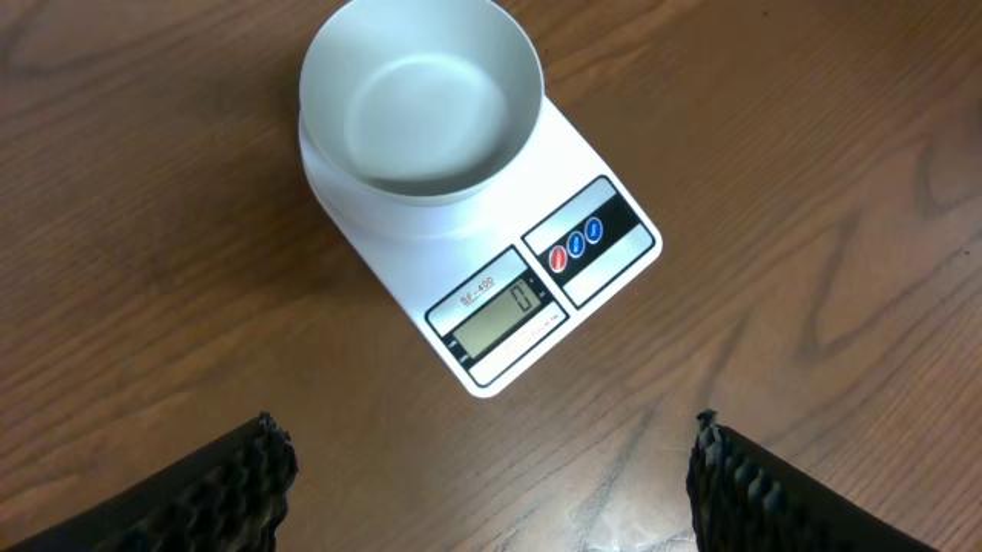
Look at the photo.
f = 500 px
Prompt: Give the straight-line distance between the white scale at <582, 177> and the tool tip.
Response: Approx. 24.0 cm

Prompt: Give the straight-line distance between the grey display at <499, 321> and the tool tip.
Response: Approx. 19.6 cm

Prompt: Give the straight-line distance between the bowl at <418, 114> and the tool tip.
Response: Approx. 23.4 cm

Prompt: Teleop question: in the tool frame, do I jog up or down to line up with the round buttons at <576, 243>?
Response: Down

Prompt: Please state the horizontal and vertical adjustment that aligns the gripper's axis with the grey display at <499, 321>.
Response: 0.3 cm to the right, 7.9 cm down

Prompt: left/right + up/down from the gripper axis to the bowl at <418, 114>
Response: 4.4 cm to the left, 3.0 cm up

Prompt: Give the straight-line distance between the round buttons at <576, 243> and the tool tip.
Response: Approx. 22.0 cm

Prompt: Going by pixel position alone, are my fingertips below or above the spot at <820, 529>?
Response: Above

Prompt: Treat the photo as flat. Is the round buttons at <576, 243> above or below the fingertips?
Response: Above

